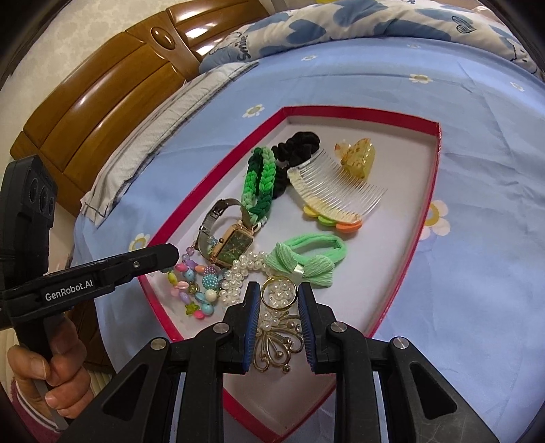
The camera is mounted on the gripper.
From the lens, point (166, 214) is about 10 in away.
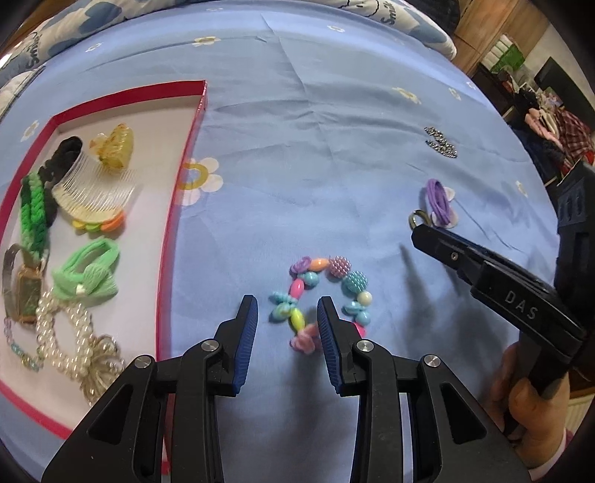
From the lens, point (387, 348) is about 5 in away.
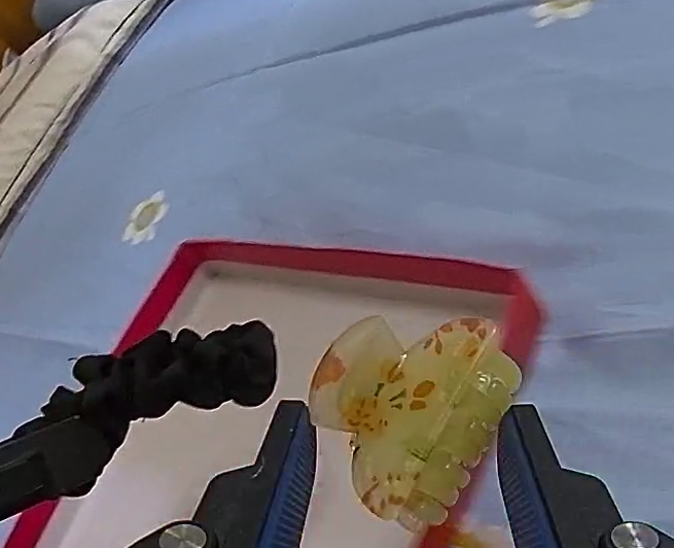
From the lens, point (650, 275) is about 8 in away.
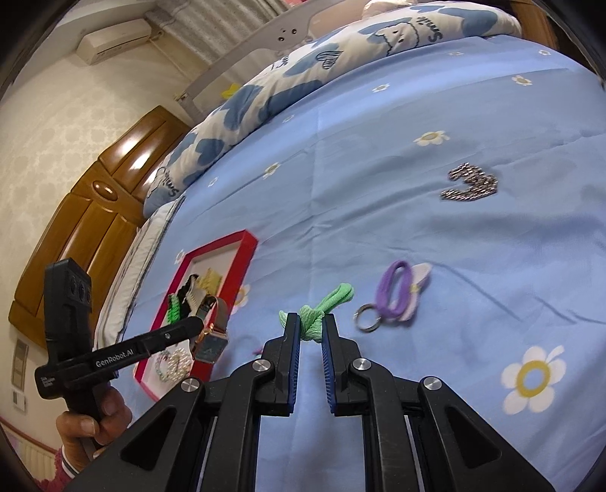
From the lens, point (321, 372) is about 7 in away.
